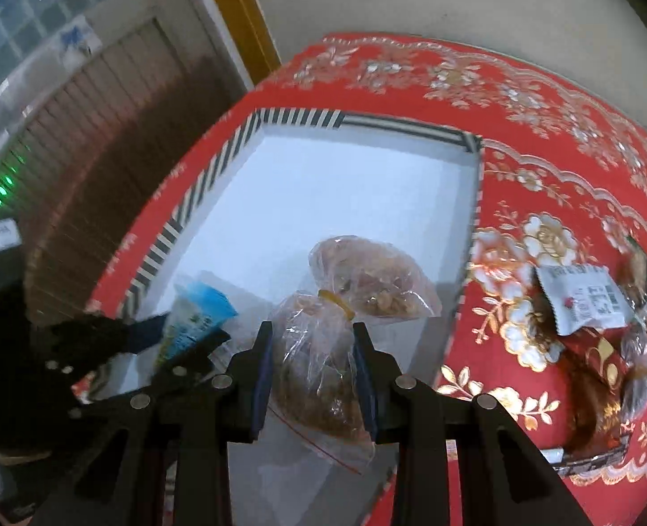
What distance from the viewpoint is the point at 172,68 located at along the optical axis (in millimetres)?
379

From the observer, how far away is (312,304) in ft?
0.377

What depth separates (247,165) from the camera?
0.860 feet

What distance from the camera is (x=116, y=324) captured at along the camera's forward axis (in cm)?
13.2

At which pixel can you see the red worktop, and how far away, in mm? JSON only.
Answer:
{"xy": [538, 175], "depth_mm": 193}

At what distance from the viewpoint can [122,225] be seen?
0.422m

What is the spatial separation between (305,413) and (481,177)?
0.176m

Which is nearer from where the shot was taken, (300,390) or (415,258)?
(300,390)

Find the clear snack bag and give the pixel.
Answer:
[320,367]

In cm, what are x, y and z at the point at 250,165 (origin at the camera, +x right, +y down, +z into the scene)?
(-7.4, -9.9, 26.1)

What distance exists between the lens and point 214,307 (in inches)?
6.10

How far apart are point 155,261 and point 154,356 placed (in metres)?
0.080

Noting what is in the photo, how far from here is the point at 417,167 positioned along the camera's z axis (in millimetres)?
217

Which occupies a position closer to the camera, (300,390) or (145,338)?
(300,390)

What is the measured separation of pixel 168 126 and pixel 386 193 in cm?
47.9

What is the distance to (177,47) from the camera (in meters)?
0.362

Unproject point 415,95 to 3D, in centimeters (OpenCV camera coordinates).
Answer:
(11.3, -20.0, 27.2)

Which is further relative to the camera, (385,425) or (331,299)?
(331,299)

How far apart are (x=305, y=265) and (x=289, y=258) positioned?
1.4cm
